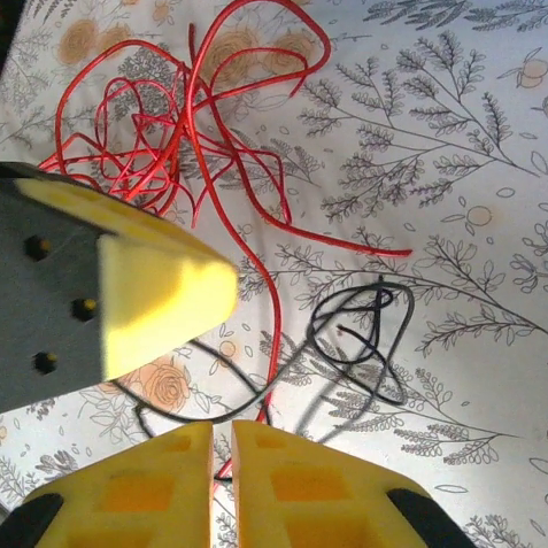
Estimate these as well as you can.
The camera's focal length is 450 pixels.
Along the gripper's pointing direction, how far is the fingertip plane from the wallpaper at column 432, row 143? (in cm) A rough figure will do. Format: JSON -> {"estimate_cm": 14}
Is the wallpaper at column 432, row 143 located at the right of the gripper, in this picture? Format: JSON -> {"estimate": true}
